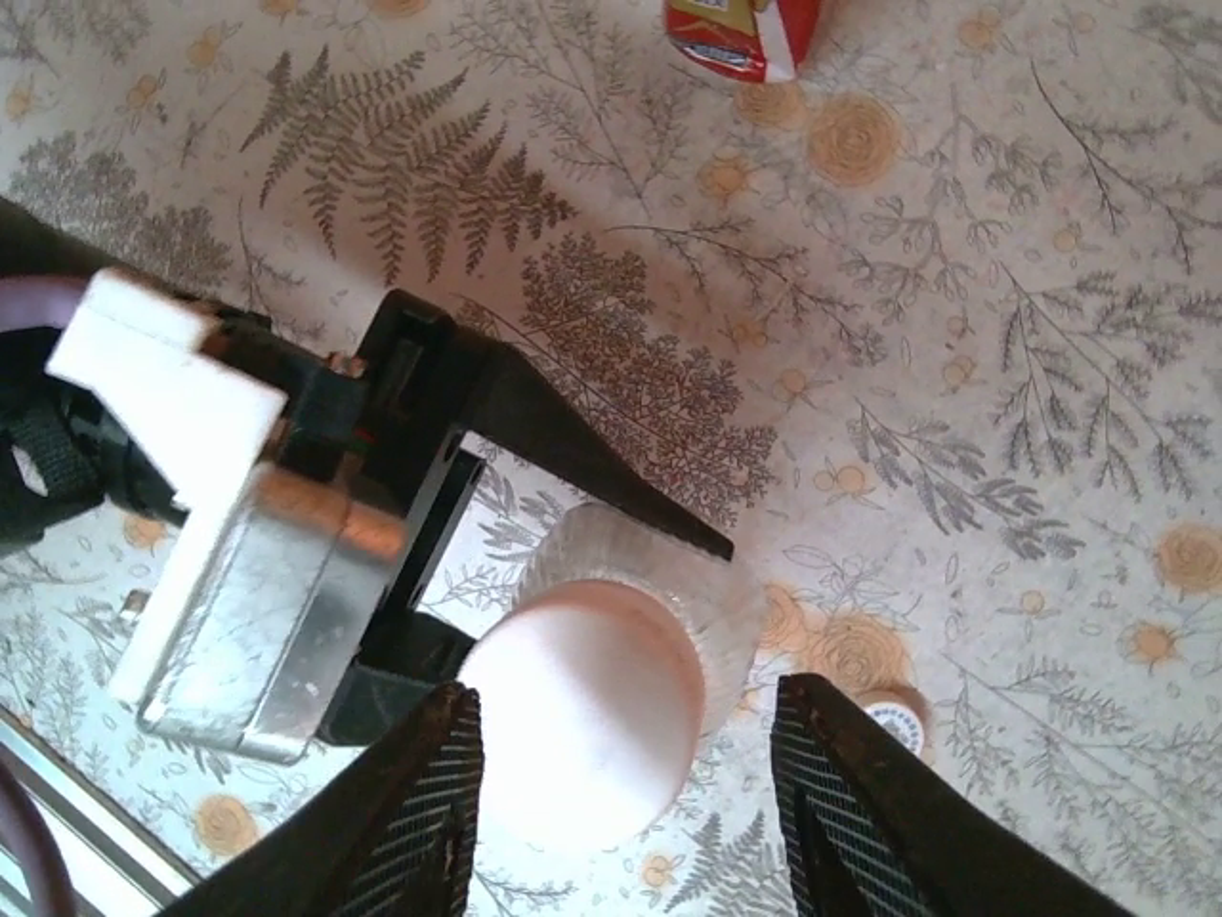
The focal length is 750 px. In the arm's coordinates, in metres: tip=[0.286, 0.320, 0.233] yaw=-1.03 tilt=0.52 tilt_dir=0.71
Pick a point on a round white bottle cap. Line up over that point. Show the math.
Round white bottle cap: pixel (587, 679)
Spot straight below the gripper: (640, 678)
Gap right in the image ≈ -0.008 m
Gap up in the image ≈ 0.000 m
Image right, in the arm's axes = (cos(yaw), sin(yaw)) = (cos(-1.03), sin(-1.03)) = (0.515, -0.857)
Image up, in the arm's axes = (-sin(yaw), cos(yaw)) = (0.857, 0.515)
Move = gap right × image right + gap up × image up = -0.008 × (0.515, -0.857) + 0.000 × (0.857, 0.515) = (-0.004, 0.007) m
Goal = tip + move = (0.286, 0.320) + (-0.004, 0.007) = (0.282, 0.327) m
Length of the move = √((-0.004)² + 0.007²) = 0.008 m
Lined up before the move (within 0.02 m)? 0.008 < 0.02, so yes
